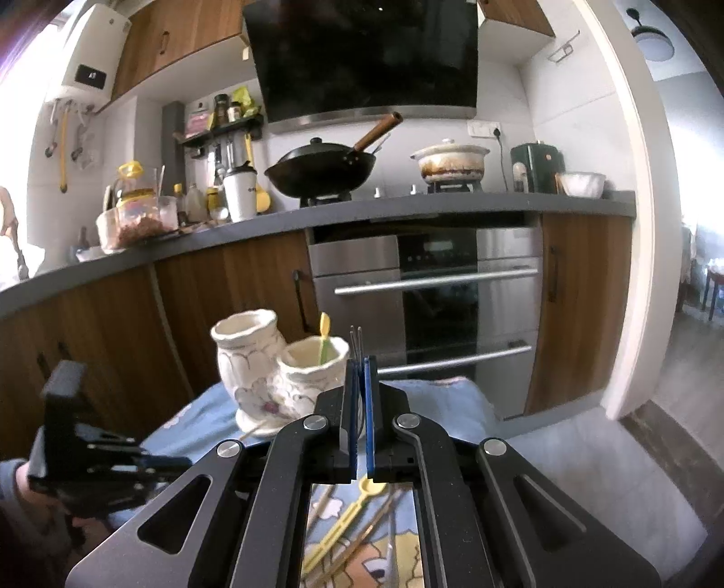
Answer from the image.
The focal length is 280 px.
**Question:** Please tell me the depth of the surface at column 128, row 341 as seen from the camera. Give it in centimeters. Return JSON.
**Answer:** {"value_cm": 52.2}

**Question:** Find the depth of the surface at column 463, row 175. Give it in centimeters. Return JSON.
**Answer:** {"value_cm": 76.4}

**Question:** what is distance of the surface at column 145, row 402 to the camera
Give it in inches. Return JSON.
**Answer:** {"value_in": 21.2}

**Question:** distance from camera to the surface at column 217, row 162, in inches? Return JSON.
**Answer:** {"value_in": 40.1}

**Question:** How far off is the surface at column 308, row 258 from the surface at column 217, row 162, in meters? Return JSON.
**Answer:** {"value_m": 0.833}

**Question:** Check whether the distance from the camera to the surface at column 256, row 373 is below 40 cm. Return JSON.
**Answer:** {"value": true}

